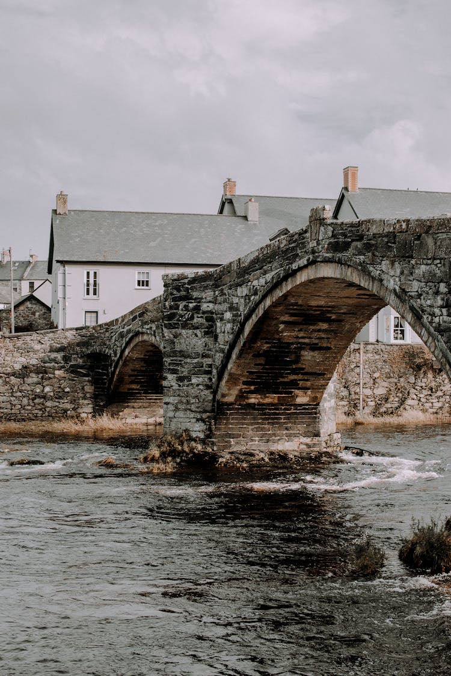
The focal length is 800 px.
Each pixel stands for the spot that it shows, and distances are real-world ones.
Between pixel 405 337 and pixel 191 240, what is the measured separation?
37.0 ft

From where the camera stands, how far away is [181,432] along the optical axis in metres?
17.3

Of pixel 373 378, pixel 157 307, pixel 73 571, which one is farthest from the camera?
pixel 373 378

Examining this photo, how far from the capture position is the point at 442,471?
1570 cm

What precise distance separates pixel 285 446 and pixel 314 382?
1566 mm

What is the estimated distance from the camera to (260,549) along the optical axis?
9.95m

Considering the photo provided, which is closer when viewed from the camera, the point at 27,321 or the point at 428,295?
the point at 428,295

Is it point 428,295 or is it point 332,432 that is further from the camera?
point 332,432

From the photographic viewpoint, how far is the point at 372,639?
6988mm

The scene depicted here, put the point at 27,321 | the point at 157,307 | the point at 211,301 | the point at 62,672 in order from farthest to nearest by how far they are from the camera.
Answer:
the point at 27,321, the point at 157,307, the point at 211,301, the point at 62,672

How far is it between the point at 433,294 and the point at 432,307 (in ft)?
0.58

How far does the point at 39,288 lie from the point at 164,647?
163 feet

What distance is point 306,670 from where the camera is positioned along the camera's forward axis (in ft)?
21.1

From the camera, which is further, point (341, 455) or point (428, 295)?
point (341, 455)

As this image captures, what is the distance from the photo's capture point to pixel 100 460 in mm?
17312

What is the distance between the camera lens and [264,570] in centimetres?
906

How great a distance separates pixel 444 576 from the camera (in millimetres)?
8820

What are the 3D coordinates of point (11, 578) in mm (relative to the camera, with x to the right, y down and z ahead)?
(-2319, 2616, 8664)

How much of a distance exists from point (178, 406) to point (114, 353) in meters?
7.56

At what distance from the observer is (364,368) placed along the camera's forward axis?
90.5ft

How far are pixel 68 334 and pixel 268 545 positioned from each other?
1638 cm

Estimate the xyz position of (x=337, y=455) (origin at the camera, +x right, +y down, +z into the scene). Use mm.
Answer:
(2521, 2649, 17953)

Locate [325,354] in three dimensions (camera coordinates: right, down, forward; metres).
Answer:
(2.09, 0.35, 16.80)
